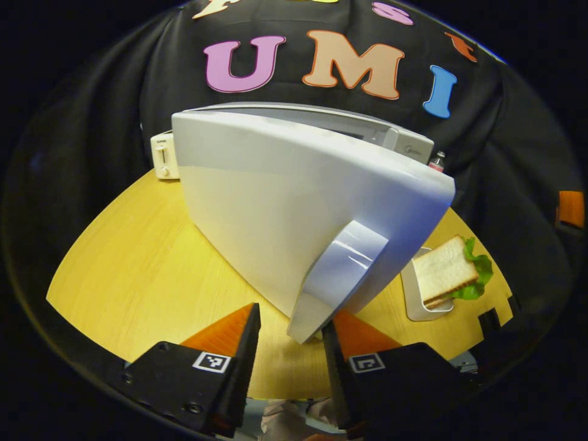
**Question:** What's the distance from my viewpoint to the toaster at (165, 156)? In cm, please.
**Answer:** 47.0 cm.

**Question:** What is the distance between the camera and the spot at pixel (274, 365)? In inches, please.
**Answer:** 7.1 in.

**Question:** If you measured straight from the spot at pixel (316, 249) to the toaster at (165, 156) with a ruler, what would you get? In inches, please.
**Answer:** 23.1 in.

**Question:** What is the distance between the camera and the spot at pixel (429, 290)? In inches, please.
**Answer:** 9.5 in.

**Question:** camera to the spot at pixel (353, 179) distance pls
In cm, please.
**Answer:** 8.2 cm.

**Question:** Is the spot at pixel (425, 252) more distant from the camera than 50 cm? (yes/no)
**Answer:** No.

